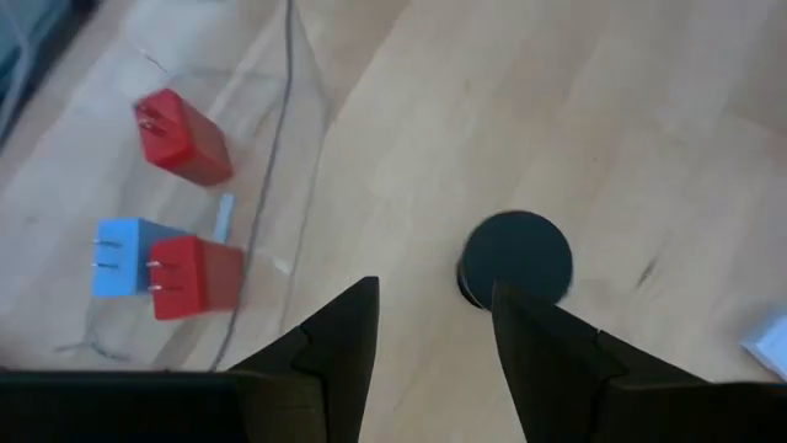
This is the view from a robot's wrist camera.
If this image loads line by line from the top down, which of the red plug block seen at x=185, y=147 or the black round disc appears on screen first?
the red plug block
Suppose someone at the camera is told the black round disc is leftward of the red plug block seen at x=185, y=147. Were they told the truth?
no
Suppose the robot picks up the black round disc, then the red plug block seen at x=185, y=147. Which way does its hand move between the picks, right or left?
left
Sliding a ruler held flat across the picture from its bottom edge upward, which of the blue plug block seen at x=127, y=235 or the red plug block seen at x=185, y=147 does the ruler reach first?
the blue plug block
